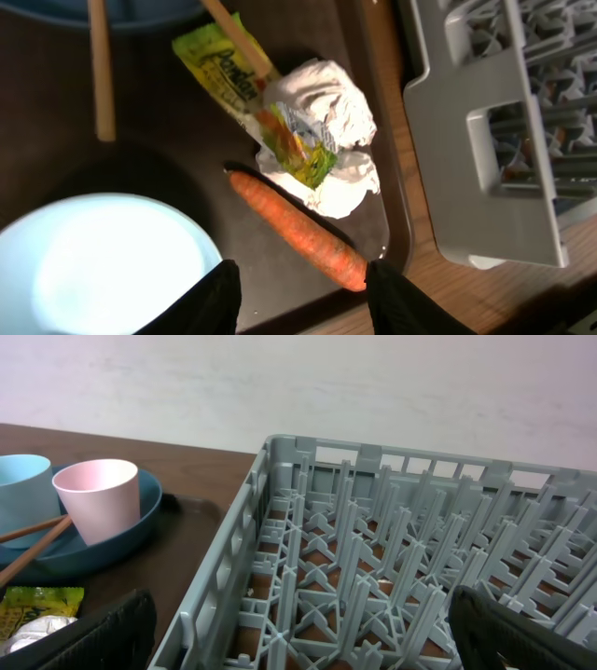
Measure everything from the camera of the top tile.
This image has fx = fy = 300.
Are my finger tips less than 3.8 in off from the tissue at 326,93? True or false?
false
